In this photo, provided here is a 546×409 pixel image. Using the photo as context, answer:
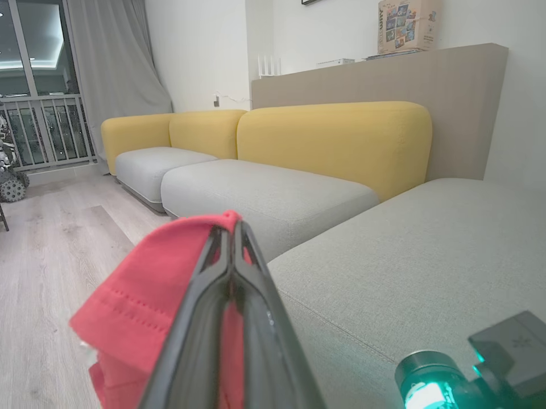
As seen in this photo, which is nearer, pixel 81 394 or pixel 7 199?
pixel 81 394

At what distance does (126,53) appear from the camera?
3.001 m

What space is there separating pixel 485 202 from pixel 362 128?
541 mm

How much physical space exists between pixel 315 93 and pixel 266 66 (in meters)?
0.730

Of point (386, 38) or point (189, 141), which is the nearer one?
point (386, 38)

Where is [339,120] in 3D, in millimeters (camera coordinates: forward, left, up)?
(1359, -315, 403)

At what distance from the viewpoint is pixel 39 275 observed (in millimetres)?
1184

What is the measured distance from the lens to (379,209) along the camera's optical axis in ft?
3.018

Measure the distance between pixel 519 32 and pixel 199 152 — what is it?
1938mm

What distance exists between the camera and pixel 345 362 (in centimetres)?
47.4

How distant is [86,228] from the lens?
1.685 m

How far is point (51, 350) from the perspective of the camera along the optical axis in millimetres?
810

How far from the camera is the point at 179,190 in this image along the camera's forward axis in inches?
58.74

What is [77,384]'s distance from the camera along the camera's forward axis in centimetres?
70.9

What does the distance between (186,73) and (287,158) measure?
1.979 metres

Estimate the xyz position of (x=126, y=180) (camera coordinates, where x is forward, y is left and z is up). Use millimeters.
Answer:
(2242, 1252, 208)

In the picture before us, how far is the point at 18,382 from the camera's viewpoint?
27.43 inches

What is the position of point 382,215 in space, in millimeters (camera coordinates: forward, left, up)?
(869, -322, -32)

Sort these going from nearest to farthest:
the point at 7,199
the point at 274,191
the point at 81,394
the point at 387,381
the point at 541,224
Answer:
1. the point at 387,381
2. the point at 81,394
3. the point at 541,224
4. the point at 274,191
5. the point at 7,199

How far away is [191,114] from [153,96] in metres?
1.117

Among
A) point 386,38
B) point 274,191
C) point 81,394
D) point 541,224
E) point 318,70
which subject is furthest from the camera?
point 318,70

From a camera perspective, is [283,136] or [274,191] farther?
[283,136]

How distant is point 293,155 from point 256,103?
837mm
